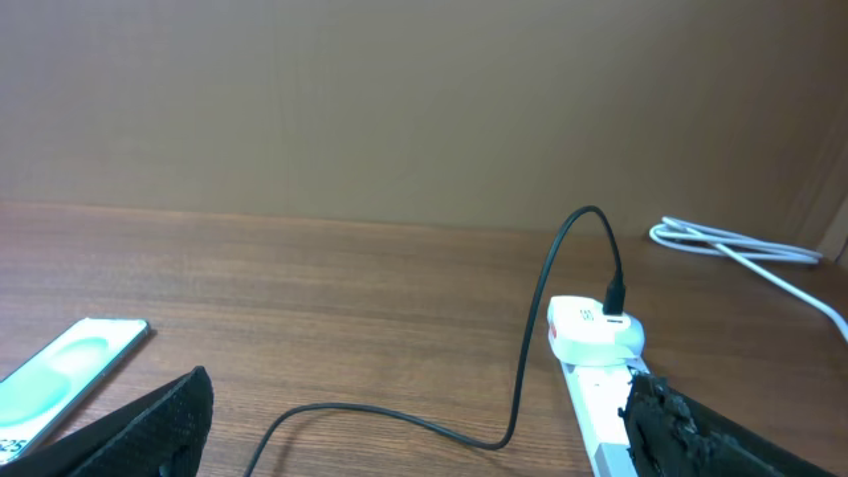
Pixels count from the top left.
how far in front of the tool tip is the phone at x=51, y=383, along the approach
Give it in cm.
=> 17.5 centimetres
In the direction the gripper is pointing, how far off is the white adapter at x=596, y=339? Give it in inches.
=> 7.8 inches
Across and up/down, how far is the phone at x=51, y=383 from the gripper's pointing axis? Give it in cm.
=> left: 28.2 centimetres and down: 16.5 centimetres
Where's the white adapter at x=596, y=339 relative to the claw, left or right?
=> right
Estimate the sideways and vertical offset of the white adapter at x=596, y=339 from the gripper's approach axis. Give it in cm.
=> right: 13.6 centimetres and down: 13.8 centimetres
